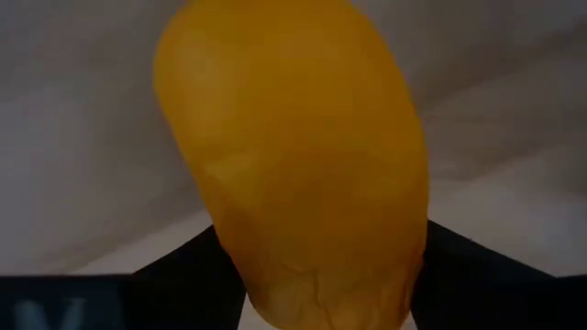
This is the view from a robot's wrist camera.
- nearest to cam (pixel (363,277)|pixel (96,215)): pixel (363,277)
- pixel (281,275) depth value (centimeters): 7.8
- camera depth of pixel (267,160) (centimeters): 7.0
